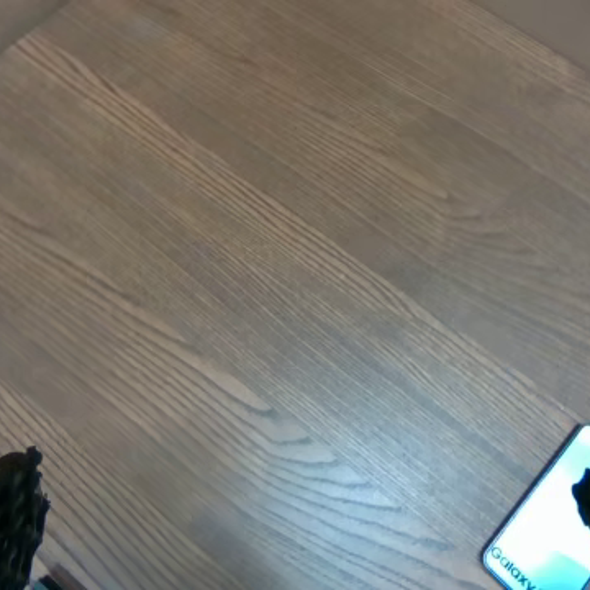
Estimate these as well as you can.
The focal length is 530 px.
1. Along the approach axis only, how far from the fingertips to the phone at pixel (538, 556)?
22.5 centimeters.
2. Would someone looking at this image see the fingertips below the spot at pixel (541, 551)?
No.
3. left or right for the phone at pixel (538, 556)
Right.
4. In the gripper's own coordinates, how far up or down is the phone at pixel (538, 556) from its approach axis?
Down 31.1 centimeters.
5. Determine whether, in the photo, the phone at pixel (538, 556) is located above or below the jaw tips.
Below.
